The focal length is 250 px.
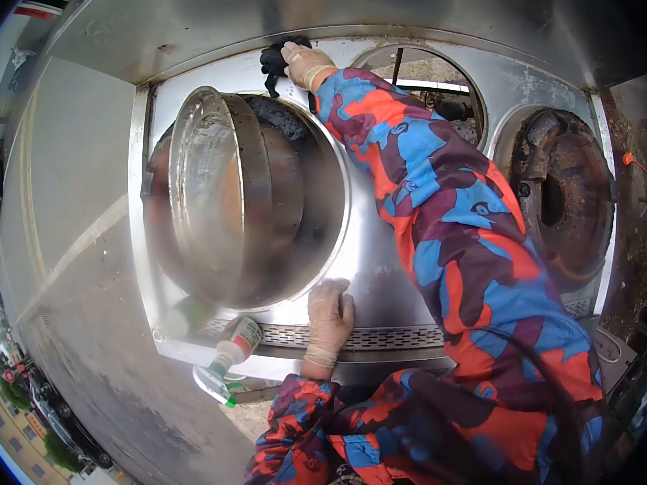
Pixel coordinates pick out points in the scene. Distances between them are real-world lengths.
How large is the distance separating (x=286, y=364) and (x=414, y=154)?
18.21 inches

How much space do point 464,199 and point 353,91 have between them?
19.1 cm

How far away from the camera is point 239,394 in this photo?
1.32m

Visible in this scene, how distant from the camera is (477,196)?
0.498ft

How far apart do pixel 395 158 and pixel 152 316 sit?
62.8 centimetres

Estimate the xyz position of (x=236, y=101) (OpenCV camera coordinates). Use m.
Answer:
(-0.095, -0.157, 0.230)

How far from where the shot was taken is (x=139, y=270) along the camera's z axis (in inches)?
18.83

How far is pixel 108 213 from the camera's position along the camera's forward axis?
1.51 m

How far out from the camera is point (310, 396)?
0.36 meters

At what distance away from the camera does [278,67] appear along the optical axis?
1.250 ft

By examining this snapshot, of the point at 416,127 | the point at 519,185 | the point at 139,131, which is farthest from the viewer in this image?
the point at 139,131

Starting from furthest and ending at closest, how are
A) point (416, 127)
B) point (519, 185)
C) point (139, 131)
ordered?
point (139, 131) → point (519, 185) → point (416, 127)

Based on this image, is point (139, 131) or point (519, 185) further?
point (139, 131)

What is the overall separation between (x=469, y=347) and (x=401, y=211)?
0.12 meters

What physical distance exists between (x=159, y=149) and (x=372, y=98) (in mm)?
408

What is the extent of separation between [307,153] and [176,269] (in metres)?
0.36

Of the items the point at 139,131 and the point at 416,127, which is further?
the point at 139,131

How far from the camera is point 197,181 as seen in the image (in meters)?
0.41

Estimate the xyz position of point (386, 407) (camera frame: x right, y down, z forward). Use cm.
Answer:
(6.5, 16.8, 20.4)

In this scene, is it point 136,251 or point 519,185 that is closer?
point 519,185

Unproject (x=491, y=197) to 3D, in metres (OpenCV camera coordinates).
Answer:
(0.119, -0.031, 0.143)

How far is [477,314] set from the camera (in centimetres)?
12.7

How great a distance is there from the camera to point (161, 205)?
41.0cm
